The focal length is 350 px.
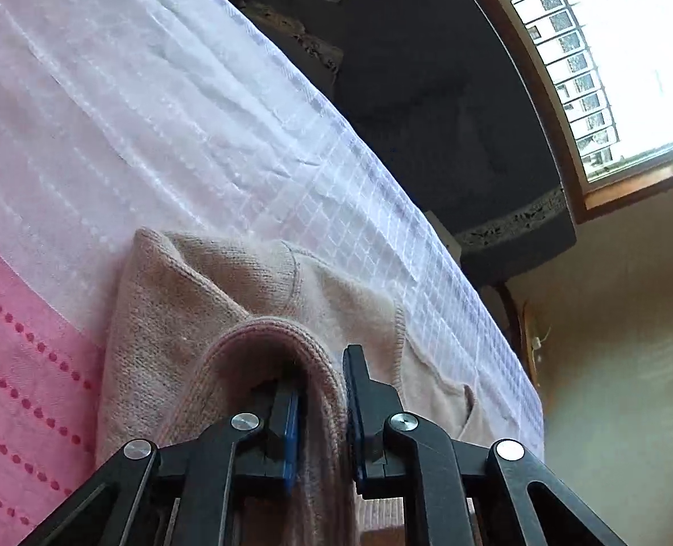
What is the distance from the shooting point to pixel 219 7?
209 millimetres

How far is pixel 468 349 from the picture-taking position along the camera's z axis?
39.0 cm

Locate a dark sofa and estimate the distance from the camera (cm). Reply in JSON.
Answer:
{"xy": [433, 50], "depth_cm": 84.1}

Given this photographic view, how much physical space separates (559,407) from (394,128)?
1.60 metres

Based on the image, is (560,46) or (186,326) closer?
(186,326)

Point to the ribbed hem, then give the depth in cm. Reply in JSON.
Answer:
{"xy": [314, 447], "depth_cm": 8.7}

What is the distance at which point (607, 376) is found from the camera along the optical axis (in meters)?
1.37

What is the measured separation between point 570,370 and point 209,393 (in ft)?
6.61

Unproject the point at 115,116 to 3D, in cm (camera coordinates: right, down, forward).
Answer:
(-10.5, -7.4, 13.0)

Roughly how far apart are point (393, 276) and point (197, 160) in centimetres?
18.2

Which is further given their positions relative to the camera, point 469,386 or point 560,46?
point 560,46

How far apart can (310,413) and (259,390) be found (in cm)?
1.6

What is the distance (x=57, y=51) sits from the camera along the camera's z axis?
0.10 meters

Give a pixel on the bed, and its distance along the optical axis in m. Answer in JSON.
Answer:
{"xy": [92, 78], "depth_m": 0.121}

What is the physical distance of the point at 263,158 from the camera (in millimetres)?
204

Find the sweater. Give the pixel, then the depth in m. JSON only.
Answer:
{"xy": [228, 311], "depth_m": 0.129}

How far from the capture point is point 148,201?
0.14 meters

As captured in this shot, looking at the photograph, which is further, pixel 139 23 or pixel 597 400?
pixel 597 400

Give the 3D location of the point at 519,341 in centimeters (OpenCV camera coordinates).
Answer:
(71.3, 26.8, 121.0)

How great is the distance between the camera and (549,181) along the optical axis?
1.06 meters

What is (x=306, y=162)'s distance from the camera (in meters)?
0.24
